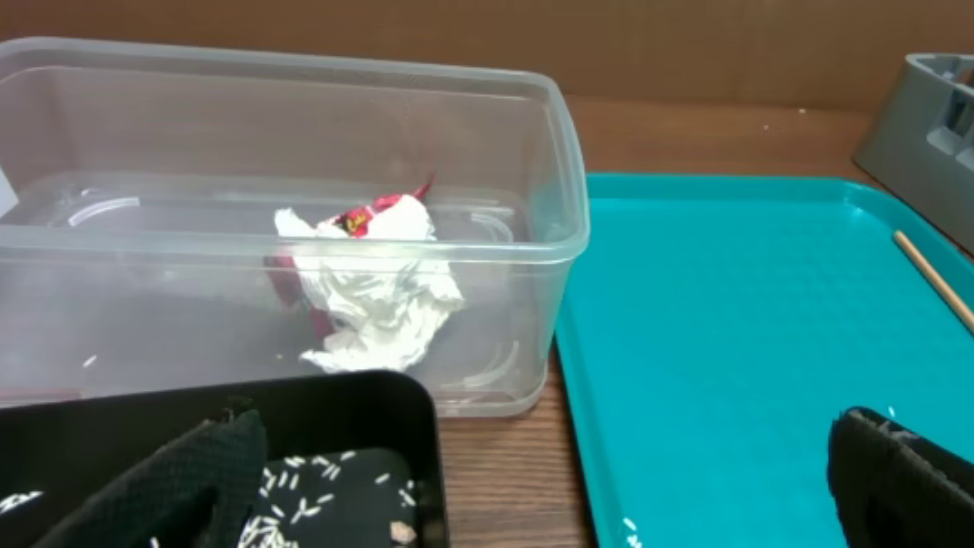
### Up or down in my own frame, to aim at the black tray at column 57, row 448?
Down.

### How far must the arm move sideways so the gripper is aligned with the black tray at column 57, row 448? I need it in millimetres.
188 mm left.

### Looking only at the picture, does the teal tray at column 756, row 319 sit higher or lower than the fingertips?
Higher.

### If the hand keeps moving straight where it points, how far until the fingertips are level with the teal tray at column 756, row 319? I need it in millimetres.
227 mm.

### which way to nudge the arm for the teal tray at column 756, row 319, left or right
Right.

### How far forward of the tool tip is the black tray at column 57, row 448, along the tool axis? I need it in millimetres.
92 mm.

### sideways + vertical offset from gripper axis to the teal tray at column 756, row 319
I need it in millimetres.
126 mm right / 140 mm down.

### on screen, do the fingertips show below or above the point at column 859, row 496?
Above.

